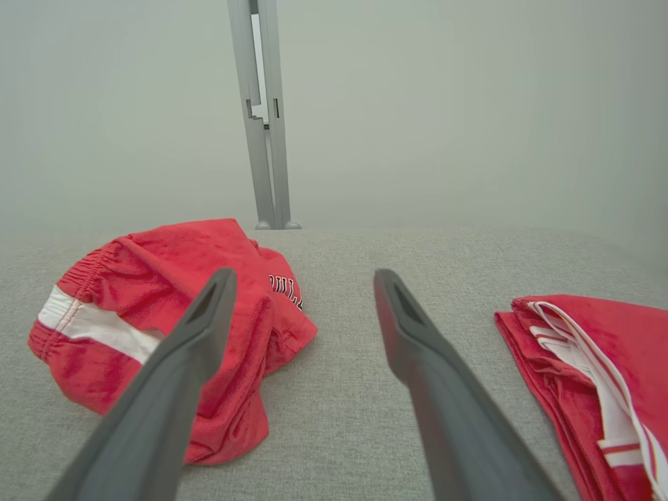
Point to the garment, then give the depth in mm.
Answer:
(159,313), 202 mm

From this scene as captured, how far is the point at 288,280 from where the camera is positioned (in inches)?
11.39

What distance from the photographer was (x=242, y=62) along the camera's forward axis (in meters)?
0.62

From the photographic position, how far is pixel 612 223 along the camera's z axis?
30.79 inches

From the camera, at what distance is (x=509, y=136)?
0.69 meters

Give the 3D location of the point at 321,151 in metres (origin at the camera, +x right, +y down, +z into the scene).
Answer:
(-0.027, -0.203, 0.703)

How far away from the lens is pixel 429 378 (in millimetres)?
76

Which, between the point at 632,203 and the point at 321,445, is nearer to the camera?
the point at 321,445

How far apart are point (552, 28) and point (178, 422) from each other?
2.567 ft

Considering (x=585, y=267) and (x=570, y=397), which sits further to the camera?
(x=585, y=267)

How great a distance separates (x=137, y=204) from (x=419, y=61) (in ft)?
2.19

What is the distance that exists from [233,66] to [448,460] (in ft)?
2.32

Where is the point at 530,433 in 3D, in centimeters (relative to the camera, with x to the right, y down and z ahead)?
(12.3, 11.5, 22.8)

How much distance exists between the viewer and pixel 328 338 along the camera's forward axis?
0.937 feet

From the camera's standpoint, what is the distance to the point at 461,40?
0.61m

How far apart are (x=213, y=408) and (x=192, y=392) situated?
0.14 metres

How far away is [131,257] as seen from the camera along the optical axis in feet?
0.67

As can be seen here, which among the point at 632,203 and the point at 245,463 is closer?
the point at 245,463
